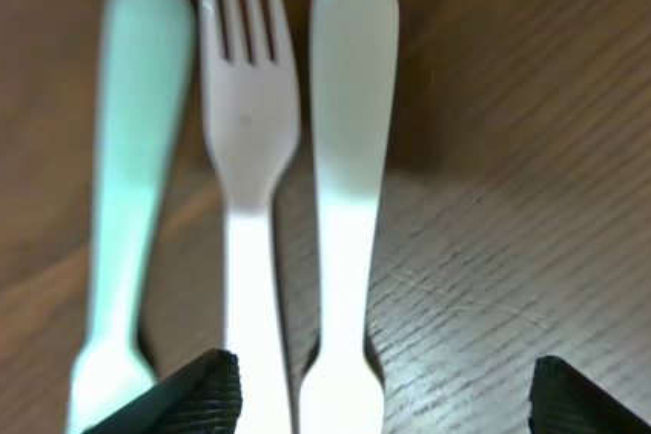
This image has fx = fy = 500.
[request] Suppose the white fork located at (252, 128) and the pale green utensil located at (149, 22) swapped positions. From the camera's view, which side of the white fork located at (252, 128) would the pale green utensil located at (149, 22) sit on, left or right? Return JSON.
[reply] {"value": "right"}
[request] To line the pale green utensil located at (149, 22) up vertically with the white fork located at (252, 128) in the picture, must the pale green utensil located at (149, 22) slide to the right? Return JSON.
[reply] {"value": "yes"}
[request] With image rows numbered from the top starting at zero, is the row number of the pale green utensil located at (149, 22) smaller than that of the white fork located at (252, 128)? Return JSON.
[reply] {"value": "yes"}
